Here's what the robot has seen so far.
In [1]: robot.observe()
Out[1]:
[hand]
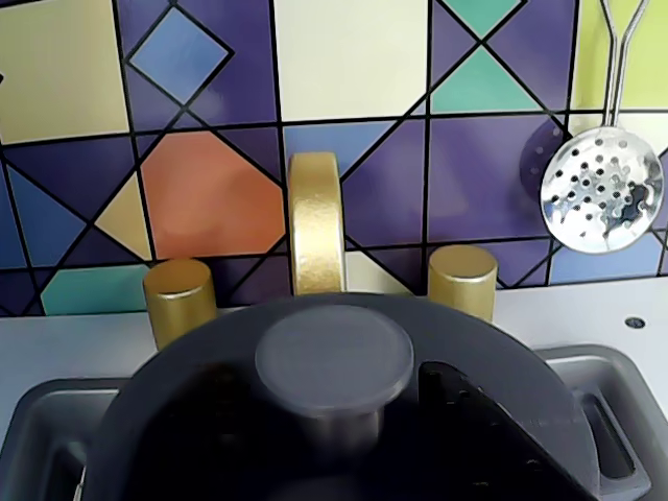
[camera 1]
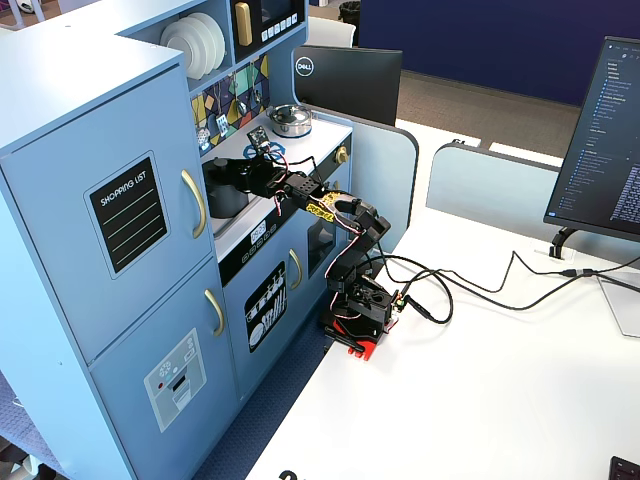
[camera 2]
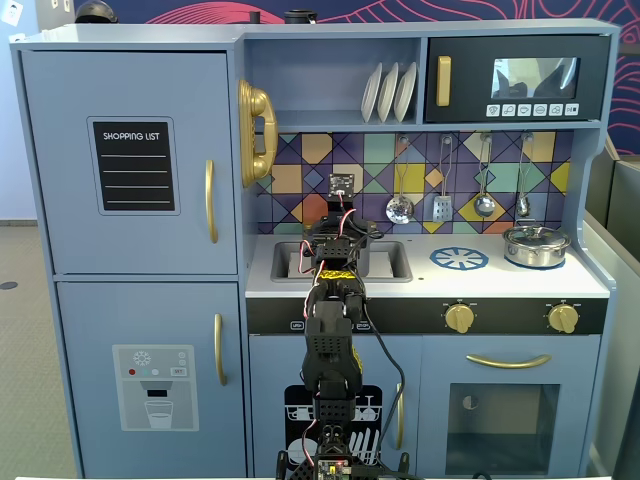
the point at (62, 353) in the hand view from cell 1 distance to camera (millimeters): 280
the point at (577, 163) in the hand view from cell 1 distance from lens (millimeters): 285
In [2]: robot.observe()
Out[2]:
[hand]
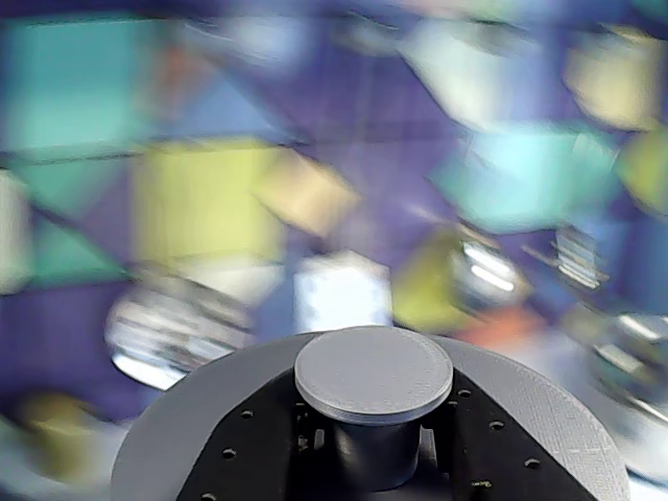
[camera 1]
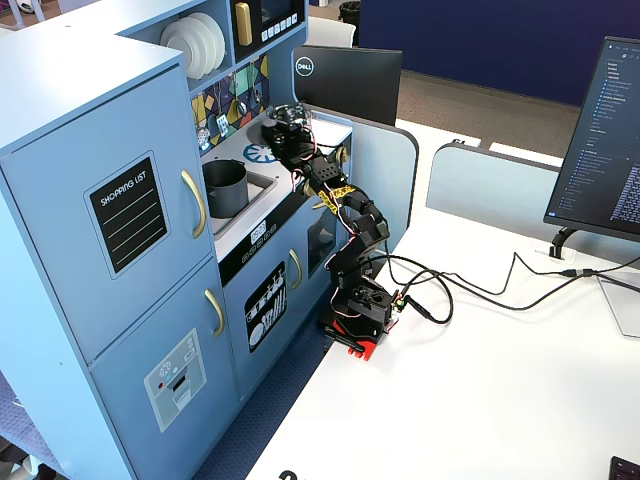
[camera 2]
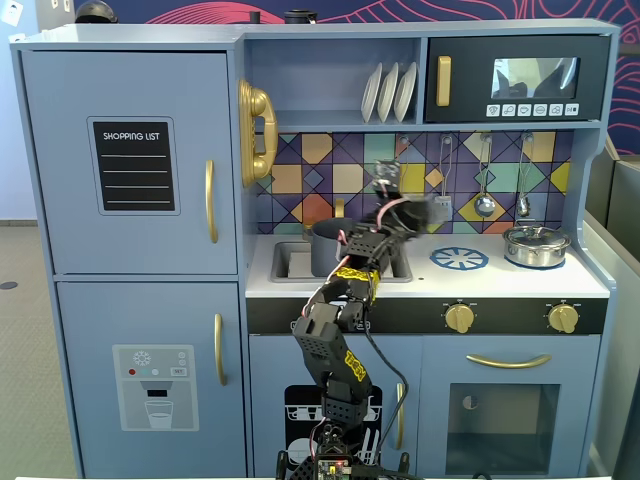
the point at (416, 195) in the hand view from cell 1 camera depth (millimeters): 296
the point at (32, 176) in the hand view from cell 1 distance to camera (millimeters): 266
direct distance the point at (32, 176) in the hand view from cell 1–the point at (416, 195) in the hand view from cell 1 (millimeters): 159
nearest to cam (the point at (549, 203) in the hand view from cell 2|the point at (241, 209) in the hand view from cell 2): point at (241, 209) in the hand view from cell 2
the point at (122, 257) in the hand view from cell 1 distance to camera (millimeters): 291
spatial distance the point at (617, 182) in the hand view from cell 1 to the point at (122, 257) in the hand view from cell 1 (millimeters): 215
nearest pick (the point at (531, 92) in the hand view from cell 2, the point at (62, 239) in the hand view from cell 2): point at (62, 239) in the hand view from cell 2
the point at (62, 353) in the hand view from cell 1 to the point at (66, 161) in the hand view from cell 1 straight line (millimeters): 81
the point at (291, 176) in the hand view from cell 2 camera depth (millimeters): 333
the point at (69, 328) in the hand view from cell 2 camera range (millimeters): 314
